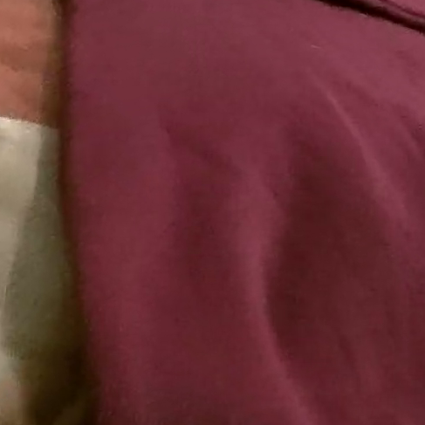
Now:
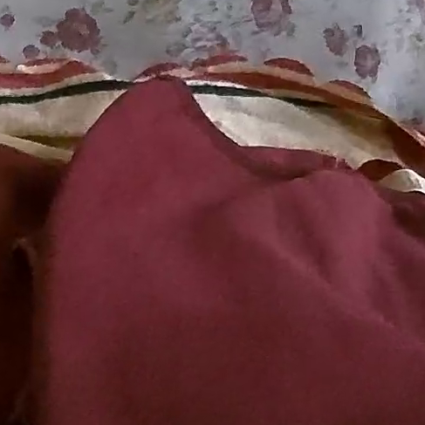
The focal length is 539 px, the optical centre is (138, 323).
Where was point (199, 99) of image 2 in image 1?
out of view
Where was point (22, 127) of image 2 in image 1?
out of view
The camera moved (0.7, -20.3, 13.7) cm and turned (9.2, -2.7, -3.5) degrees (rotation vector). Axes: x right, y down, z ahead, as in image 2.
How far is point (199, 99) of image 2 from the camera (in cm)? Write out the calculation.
Match in image 1: out of view, so can't triangulate
Estimated depth ≈ 27.1 cm
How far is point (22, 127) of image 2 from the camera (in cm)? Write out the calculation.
Match in image 1: out of view, so can't triangulate
Estimated depth ≈ 25.6 cm
